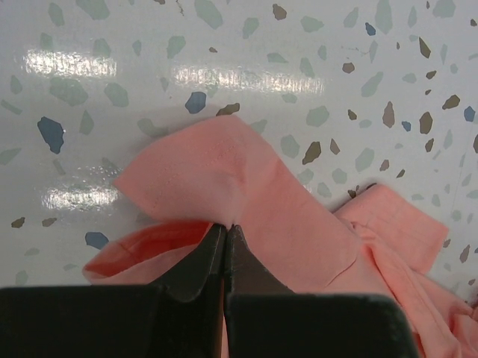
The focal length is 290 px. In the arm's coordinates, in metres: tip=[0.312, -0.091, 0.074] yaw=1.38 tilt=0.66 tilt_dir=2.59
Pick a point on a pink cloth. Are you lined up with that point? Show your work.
Pink cloth: pixel (213, 171)
Where the gripper would land if lowered straight down: (207, 195)
Error right in the image ~ 0.000 m
Error up in the image ~ 0.023 m
Image right, in the arm's axes = (cos(yaw), sin(yaw)) = (cos(1.38), sin(1.38)) = (0.190, 0.982)
Image up, in the arm's axes = (-sin(yaw), cos(yaw)) = (-0.982, 0.190)
Move = error right * image right + error up * image up = 0.000 * (0.190, 0.982) + 0.023 * (-0.982, 0.190) = (-0.023, 0.004) m
Goal = tip + move = (0.312, -0.091) + (-0.023, 0.004) = (0.289, -0.087) m
Distance to move = sqrt((-0.023)**2 + 0.004**2) = 0.023 m
Lined up (within 0.02 m)? 0.023 >= 0.02, so no
